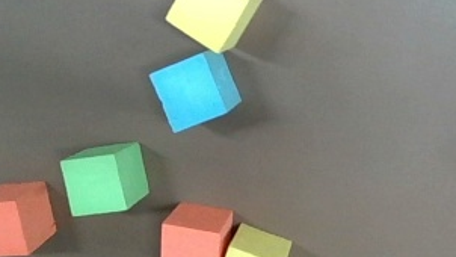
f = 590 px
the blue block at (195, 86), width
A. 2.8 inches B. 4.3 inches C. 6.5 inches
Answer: A
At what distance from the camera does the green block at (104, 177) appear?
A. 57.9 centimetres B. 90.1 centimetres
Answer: A
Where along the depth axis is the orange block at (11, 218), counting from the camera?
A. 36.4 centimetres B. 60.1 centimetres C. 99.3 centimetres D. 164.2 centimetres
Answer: B
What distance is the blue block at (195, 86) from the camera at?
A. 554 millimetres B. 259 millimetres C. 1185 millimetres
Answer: A
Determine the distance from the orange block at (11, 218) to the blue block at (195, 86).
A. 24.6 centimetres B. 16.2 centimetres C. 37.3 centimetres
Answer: A
